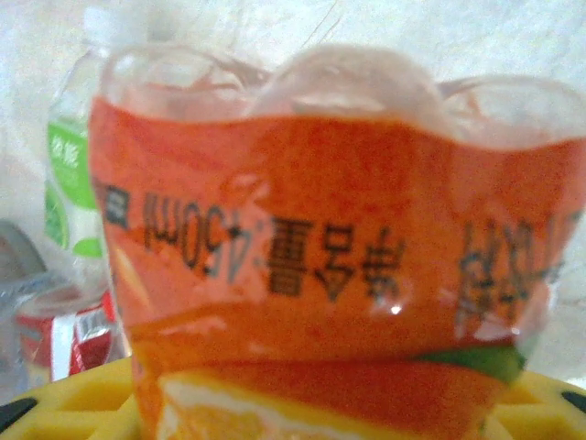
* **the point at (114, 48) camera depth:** 200 mm
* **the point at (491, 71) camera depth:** 136 mm
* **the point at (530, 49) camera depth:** 128 mm
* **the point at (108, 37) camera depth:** 197 mm
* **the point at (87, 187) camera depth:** 197 mm
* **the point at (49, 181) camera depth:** 213 mm
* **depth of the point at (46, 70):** 298 mm
